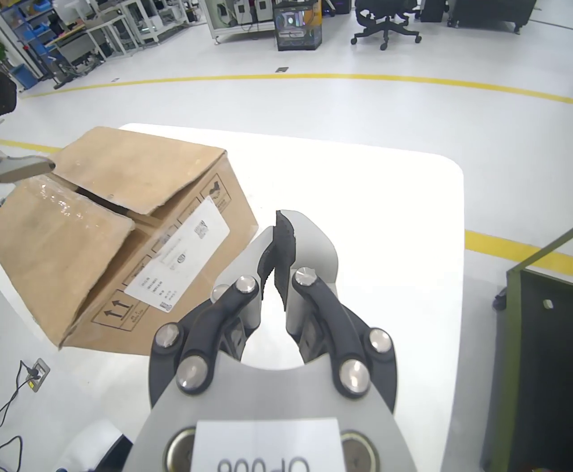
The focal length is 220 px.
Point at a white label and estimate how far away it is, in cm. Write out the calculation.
Pixel: (179, 254)
Edges: (144, 302), (221, 216)
Apparent span = √((221 - 144)² + (302 - 216)²) = 115 px
Real span ≈ 13.0 cm
Distance = focal length · real span / apparent span = 220 · 13.0 / 115 = 24.9 cm
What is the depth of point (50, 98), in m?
3.221
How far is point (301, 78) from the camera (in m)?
2.037
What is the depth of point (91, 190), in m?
0.251
